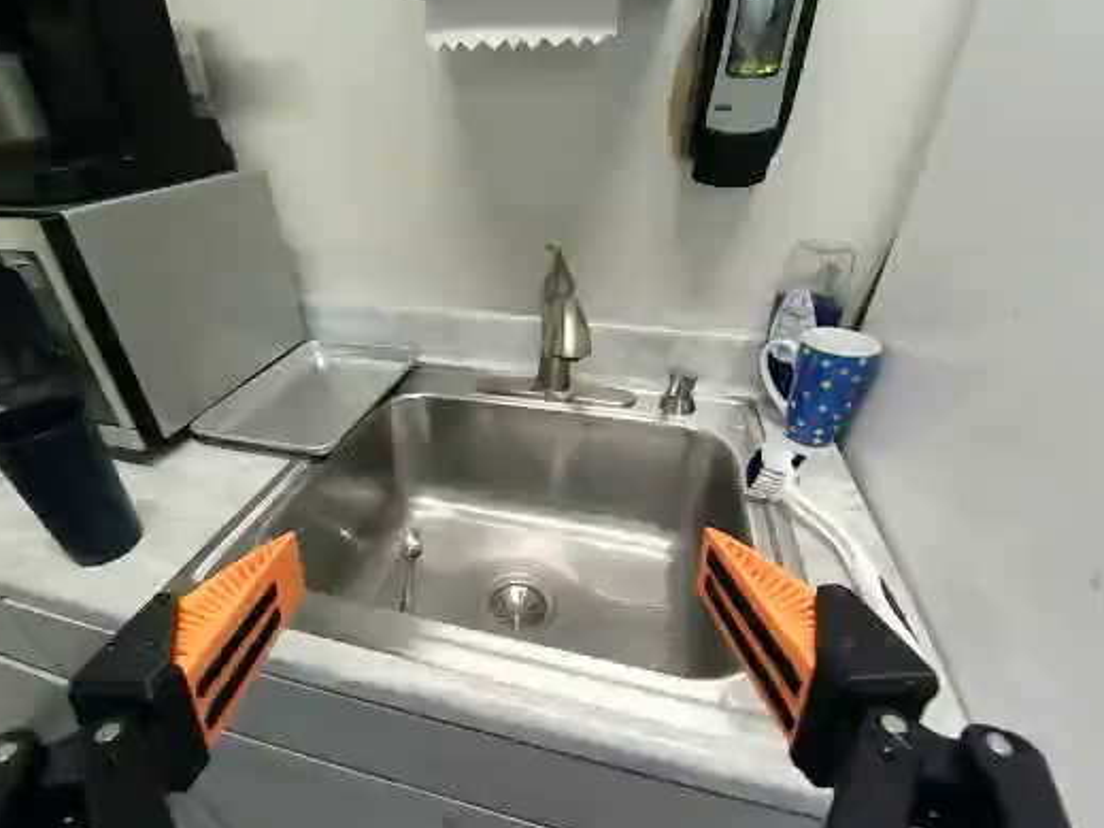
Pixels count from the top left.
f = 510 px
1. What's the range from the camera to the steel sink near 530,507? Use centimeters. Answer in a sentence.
The steel sink near 530,507 appears at a camera distance of 84.4 cm.
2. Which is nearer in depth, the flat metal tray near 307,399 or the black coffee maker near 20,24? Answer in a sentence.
Depth-wise, of the flat metal tray near 307,399 and the black coffee maker near 20,24, the nearer is the black coffee maker.
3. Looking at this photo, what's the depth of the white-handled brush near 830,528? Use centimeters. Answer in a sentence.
The white-handled brush near 830,528 appears at a camera distance of 54.1 cm.
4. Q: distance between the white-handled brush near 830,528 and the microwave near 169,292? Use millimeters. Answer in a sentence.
Measured in 3D, the distance from the white-handled brush near 830,528 to the microwave near 169,292 is 846 mm.
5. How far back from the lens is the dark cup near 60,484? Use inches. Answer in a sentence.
Relative to the camera, the dark cup near 60,484 sits at a depth of 18.4 in.
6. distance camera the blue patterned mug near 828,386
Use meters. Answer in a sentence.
Along the camera's viewing axis, the blue patterned mug near 828,386 is 0.628 m out.
